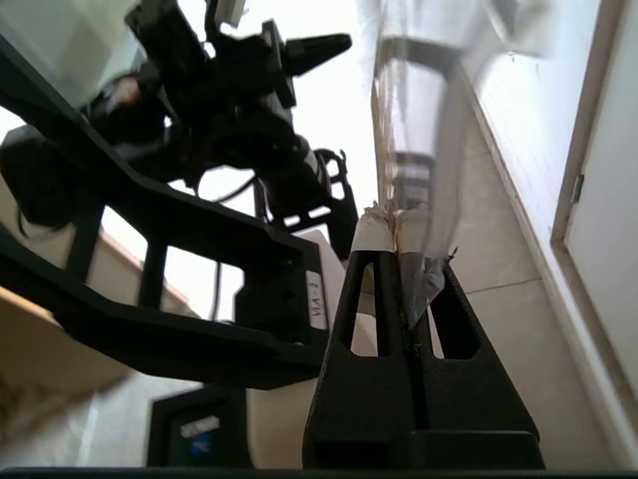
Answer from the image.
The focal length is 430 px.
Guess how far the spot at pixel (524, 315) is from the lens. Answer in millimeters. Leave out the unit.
1328

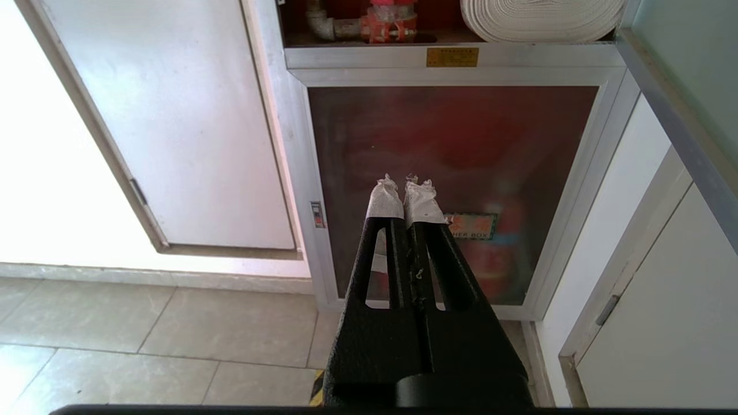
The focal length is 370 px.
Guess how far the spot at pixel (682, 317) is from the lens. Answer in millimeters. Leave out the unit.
615

